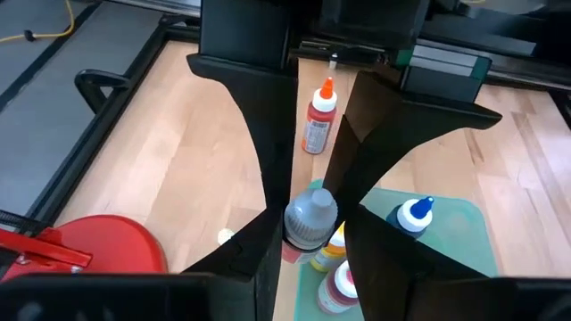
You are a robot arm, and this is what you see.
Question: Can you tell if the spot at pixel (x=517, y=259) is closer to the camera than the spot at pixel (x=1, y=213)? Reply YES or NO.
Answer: NO

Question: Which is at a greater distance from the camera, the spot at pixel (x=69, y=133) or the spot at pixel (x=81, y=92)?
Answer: spot at pixel (x=69, y=133)

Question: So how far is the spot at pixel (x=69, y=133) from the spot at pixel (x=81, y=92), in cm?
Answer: 131

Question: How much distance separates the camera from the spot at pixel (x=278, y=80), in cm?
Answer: 8

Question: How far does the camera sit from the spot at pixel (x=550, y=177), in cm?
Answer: 42

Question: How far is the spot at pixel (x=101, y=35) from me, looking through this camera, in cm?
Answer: 198

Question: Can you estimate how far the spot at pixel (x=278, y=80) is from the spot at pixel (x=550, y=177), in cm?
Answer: 52

